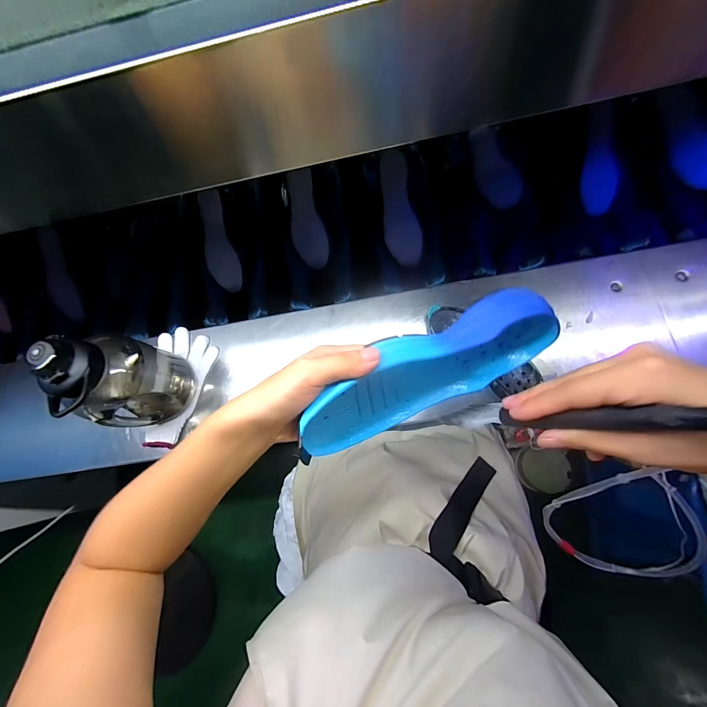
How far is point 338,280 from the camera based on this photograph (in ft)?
2.110

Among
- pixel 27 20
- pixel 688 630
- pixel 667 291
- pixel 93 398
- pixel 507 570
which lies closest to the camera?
pixel 27 20

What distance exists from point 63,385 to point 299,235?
0.450m

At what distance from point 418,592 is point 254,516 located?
1.047 m

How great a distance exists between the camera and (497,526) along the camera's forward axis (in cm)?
38.2

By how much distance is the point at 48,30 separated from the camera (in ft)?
0.802

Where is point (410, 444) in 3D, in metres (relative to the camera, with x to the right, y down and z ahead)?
(0.087, 0.139, 0.463)

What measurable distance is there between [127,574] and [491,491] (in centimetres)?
43.0

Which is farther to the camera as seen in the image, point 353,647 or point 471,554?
point 471,554

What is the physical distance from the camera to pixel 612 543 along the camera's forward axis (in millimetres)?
919

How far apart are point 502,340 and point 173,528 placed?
326 millimetres

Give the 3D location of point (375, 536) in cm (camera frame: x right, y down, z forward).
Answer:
(2.6, 20.9, 34.8)

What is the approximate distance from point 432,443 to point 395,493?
12.5cm

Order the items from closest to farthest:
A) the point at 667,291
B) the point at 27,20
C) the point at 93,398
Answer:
the point at 27,20 < the point at 93,398 < the point at 667,291

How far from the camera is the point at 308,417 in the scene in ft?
0.706

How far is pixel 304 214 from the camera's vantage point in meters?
0.626

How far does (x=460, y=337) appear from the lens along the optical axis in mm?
244

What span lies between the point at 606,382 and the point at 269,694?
0.252m

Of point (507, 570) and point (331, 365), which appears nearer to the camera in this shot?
point (331, 365)

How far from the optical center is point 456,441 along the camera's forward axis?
484 millimetres

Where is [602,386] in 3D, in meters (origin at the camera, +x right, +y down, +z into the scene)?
(0.136, 0.018, 0.167)

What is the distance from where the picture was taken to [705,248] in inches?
20.09

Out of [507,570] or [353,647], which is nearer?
[353,647]
